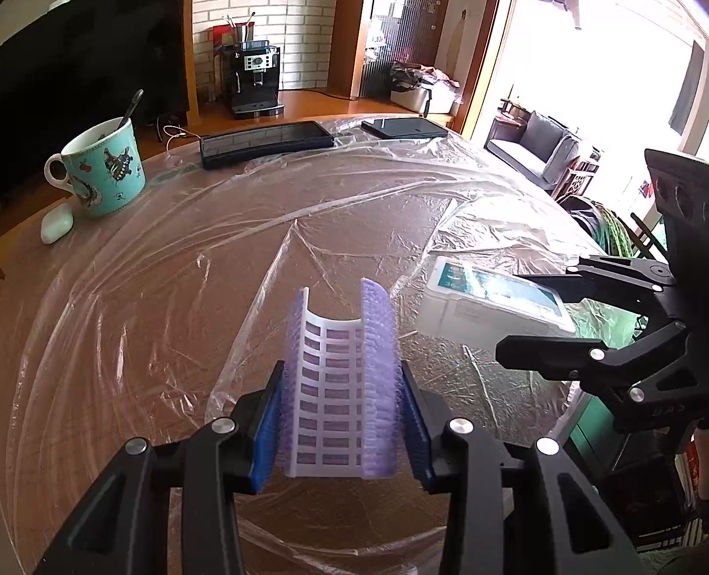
d_depth(the spot at column 140, row 205, the spot at column 227, row 378) - 0.08 m.
distance from camera to the spot at column 356, row 165 - 0.32 m.
depth to the spot at column 372, row 535 - 0.11 m.
far object the spot at column 493, row 299 vs the spot at column 575, row 184 - The spot at column 575, row 184.
